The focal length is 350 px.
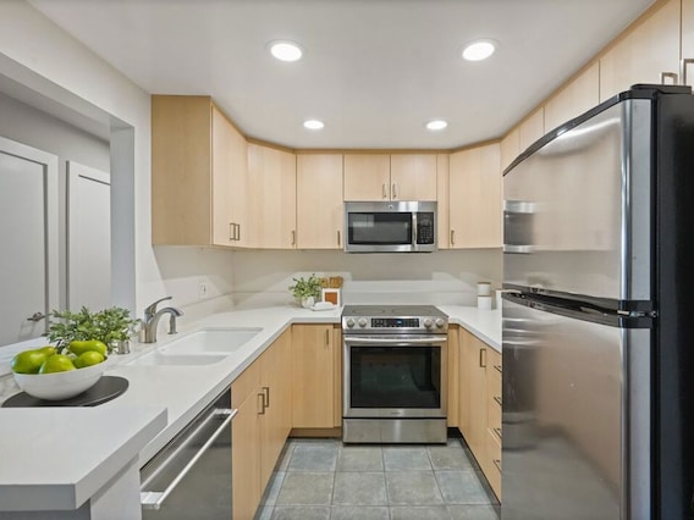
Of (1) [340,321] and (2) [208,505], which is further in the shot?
(1) [340,321]

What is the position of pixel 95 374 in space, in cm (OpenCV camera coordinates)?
(-71, 32, 103)

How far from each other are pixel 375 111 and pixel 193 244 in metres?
1.28

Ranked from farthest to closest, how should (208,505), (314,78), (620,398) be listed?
(314,78), (208,505), (620,398)

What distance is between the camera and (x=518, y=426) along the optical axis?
1.21 metres

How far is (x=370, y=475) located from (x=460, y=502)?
0.52 meters

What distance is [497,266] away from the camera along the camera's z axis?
2.98 meters

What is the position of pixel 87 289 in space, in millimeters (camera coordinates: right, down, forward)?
(-1891, 219, 2661)

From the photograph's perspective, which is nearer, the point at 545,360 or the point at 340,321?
the point at 545,360

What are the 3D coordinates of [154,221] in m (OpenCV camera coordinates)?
(-1.02, -0.21, 1.93)

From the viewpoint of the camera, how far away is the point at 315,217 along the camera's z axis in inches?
110

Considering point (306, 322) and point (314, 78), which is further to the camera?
point (306, 322)

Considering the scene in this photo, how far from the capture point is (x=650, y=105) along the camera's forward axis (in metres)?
0.74

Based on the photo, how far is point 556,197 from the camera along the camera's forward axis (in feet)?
3.12

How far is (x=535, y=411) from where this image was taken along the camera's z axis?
109 cm

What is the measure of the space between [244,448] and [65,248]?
1.97 metres

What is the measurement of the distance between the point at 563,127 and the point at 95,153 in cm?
310

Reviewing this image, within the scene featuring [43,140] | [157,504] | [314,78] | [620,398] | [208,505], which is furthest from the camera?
[43,140]

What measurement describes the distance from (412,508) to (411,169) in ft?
7.33

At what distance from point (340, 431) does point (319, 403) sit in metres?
0.28

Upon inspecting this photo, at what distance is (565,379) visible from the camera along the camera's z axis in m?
0.94

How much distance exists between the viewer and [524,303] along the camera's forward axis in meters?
1.16

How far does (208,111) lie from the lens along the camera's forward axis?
1.95m
